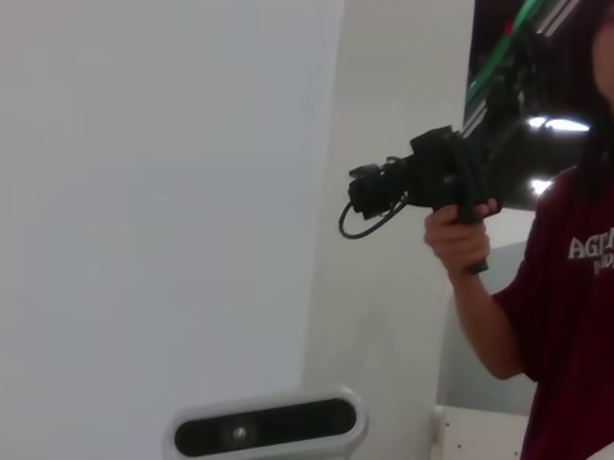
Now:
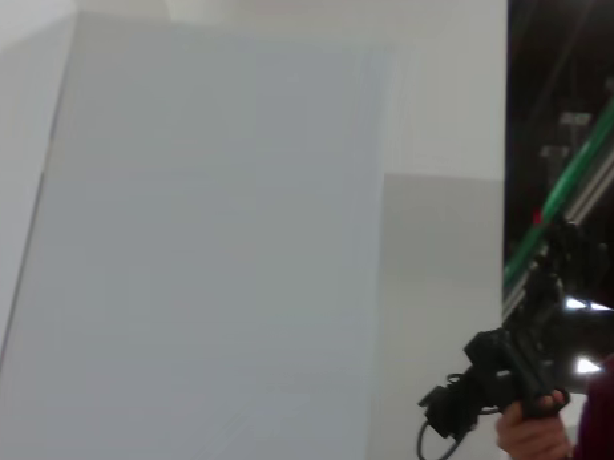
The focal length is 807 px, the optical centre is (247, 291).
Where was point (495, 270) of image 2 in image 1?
[459, 86]
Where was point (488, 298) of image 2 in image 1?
[451, 113]
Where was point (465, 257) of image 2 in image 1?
[431, 69]
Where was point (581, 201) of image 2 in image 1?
[556, 10]
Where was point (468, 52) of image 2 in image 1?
out of view
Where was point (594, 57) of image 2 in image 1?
out of view
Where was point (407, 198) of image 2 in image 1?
[374, 4]
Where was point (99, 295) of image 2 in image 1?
[41, 102]
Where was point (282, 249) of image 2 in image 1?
[236, 54]
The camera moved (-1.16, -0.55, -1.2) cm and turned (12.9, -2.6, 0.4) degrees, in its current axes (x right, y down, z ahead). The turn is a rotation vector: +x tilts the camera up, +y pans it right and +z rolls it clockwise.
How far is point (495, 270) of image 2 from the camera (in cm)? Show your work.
Match in image 1: (459, 86)
Lens distortion: small
Without the rotation = (459, 86) rotated by (-12.9, 2.6, -0.4) degrees = (491, 269)
Shift in x = 491 - 495 = -4 px, too small to triangulate
Estimated depth ≈ 208.8 cm
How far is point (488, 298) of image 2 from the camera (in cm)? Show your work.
Match in image 1: (451, 113)
Lens distortion: small
Without the rotation = (451, 113) rotated by (-12.9, 2.6, -0.4) degrees = (485, 295)
Shift in x = 485 - 488 = -3 px, too small to triangulate
Estimated depth ≈ 206.1 cm
